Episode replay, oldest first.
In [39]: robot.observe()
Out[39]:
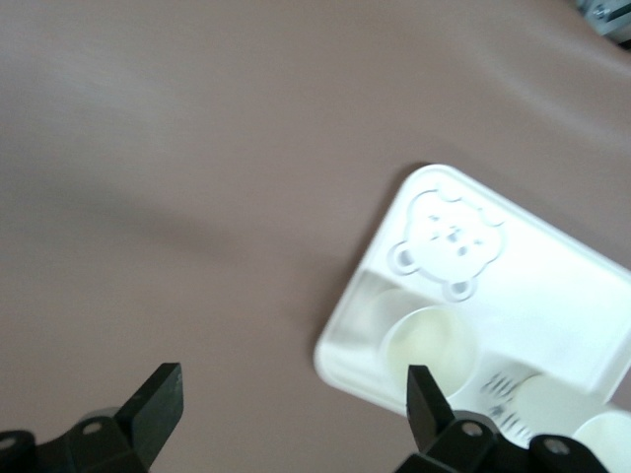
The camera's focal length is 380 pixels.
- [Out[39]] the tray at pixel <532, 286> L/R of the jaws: right
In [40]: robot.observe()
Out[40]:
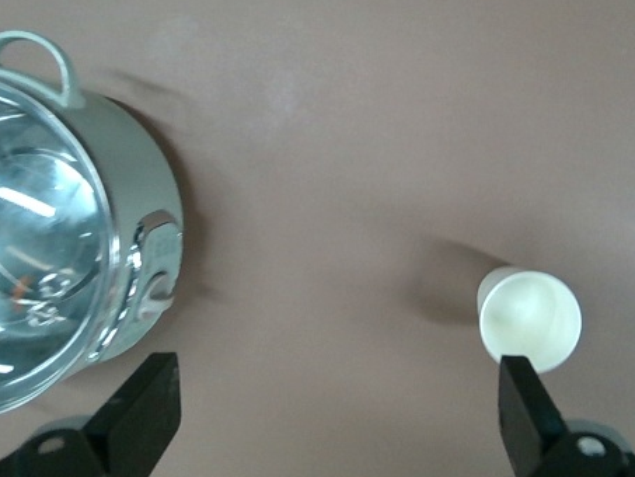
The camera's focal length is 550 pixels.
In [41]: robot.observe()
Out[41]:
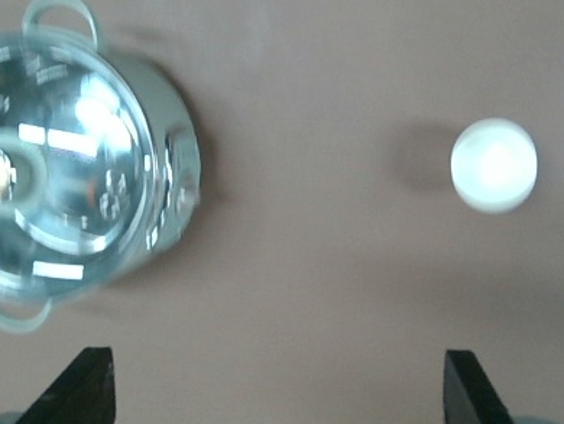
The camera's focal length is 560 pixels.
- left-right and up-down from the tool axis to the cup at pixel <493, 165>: right 18.0 centimetres and up 3.2 centimetres
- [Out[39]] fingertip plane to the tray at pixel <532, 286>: 20.8 centimetres
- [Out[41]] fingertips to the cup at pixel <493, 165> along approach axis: 37.2 centimetres
